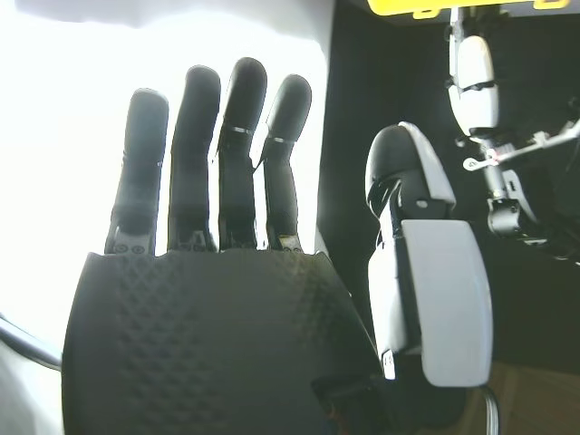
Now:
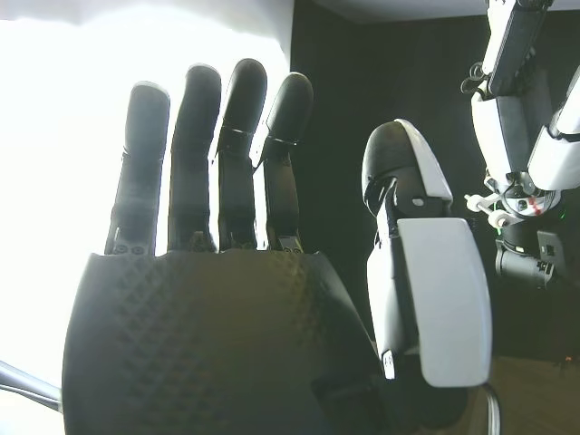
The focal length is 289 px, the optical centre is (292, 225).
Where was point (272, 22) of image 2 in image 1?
[311, 23]
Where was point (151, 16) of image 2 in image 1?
[201, 18]
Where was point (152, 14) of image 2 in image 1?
[202, 16]
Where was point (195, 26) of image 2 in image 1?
[240, 27]
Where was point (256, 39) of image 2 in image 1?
[296, 40]
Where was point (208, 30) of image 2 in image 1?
[252, 31]
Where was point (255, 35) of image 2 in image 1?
[295, 36]
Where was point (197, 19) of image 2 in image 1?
[242, 20]
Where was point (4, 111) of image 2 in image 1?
[69, 107]
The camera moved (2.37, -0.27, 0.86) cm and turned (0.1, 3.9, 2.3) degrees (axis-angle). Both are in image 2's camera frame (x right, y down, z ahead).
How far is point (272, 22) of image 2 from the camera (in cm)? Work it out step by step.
In image 1: (311, 23)
Lens distortion: too large to triangulate
Estimated depth ≈ 50.1 cm
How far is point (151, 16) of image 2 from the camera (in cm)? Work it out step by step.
In image 1: (201, 18)
Lens distortion: too large to triangulate
Estimated depth ≈ 36.6 cm
